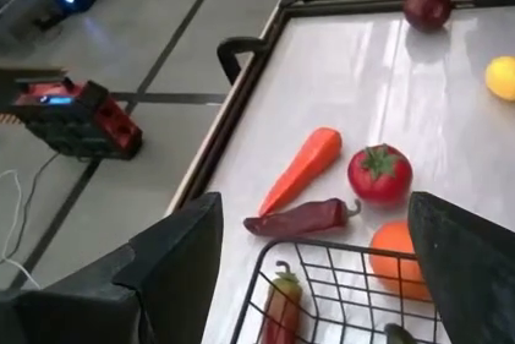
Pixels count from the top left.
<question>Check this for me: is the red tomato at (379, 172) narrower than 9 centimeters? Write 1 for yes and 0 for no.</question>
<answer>1</answer>
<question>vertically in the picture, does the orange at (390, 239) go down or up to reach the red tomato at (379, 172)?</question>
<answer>up</answer>
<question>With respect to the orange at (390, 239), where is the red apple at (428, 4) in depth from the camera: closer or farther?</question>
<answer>farther</answer>
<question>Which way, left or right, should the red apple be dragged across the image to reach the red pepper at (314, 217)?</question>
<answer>left</answer>
